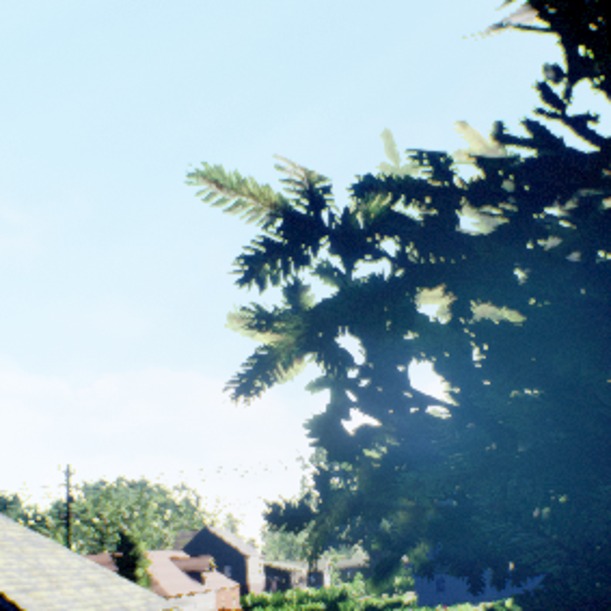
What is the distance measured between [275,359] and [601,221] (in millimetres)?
2109

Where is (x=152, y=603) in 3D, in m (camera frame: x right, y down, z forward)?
(-6.07, 11.92, 26.40)

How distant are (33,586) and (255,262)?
20507mm

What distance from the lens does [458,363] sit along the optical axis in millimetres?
3784

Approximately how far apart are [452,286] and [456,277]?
0.06 m

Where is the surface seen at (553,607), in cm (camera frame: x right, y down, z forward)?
(57, 69, 146)

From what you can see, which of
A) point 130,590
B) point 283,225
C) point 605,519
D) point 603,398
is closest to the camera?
point 603,398

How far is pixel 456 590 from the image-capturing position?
66952mm

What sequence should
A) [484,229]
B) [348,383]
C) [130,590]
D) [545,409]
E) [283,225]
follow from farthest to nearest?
[130,590]
[484,229]
[348,383]
[283,225]
[545,409]

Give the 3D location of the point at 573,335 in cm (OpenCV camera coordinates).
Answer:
(147, 18, 373)

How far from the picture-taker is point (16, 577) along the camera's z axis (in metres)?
20.5

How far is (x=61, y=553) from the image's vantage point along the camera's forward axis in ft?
83.6

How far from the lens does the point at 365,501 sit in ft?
12.9

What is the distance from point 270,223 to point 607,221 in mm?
1999

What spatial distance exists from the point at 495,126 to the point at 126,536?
5539cm

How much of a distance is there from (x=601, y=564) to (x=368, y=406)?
296cm

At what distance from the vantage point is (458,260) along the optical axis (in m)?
3.97

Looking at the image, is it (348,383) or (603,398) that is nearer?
(603,398)

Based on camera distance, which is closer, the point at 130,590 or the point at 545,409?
the point at 545,409

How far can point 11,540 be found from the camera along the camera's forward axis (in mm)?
23504

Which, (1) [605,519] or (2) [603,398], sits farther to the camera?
(1) [605,519]

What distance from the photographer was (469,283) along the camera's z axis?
3919 millimetres
